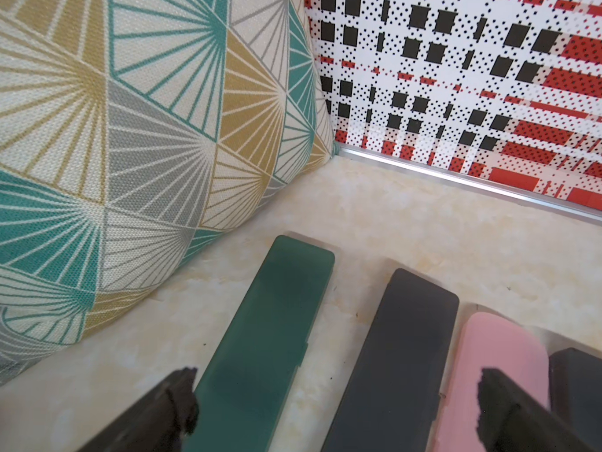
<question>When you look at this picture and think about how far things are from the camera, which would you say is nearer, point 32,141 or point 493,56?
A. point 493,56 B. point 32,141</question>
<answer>B</answer>
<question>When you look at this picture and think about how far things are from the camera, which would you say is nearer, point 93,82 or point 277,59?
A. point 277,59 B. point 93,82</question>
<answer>B</answer>
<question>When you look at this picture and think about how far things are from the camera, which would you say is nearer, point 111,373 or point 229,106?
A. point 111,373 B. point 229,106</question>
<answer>B</answer>
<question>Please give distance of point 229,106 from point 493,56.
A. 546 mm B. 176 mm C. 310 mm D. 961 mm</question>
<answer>C</answer>
